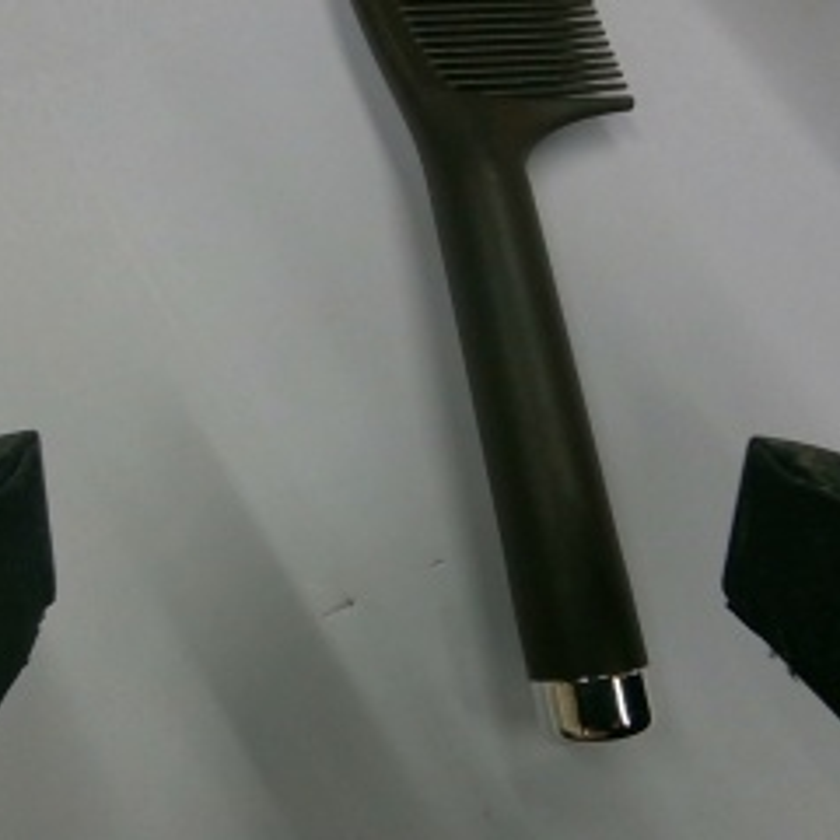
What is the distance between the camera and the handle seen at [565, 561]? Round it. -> The depth is 13 cm.
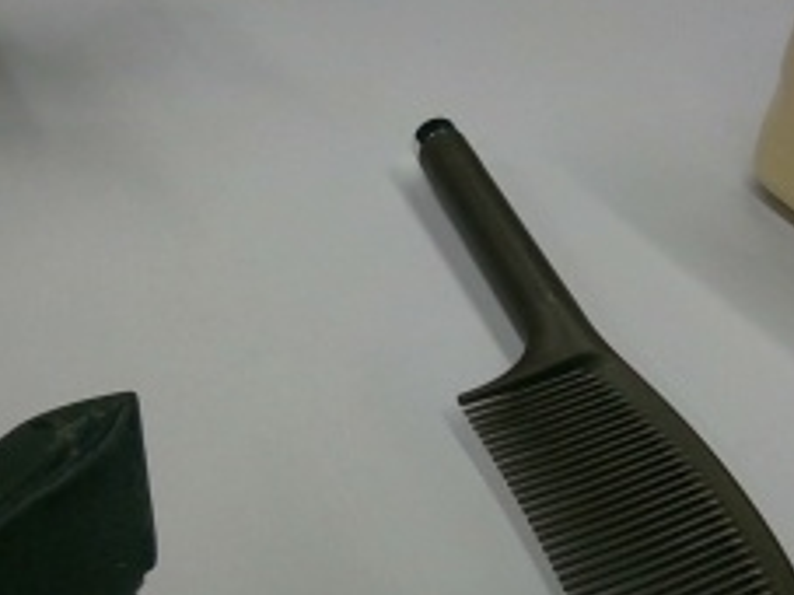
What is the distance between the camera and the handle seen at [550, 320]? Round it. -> The depth is 21 cm.
